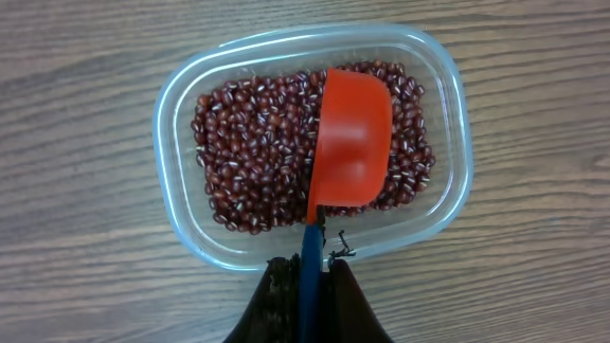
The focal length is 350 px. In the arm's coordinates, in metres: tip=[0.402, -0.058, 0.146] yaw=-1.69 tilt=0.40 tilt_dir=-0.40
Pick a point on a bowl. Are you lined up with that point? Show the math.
Bowl: at (286, 51)
Going straight down, the gripper lands at: (298, 198)
Error right in the picture ~ -0.008 m
Error up in the picture ~ 0.081 m
Picture right, in the arm's axes = (cos(yaw), sin(yaw)) = (cos(-1.69), sin(-1.69)) = (-0.119, -0.993)
Picture up, in the arm's axes = (-sin(yaw), cos(yaw)) = (0.993, -0.119)
Move = error right * picture right + error up * picture up = -0.008 * (-0.119, -0.993) + 0.081 * (0.993, -0.119) = (0.081, -0.002) m
New position = tip + move = (0.402, -0.058) + (0.081, -0.002) = (0.483, -0.060) m
Distance to move = sqrt(0.081**2 + (-0.002)**2) = 0.081 m
Lined up (within 0.02 m)? 0.081 >= 0.02, so no
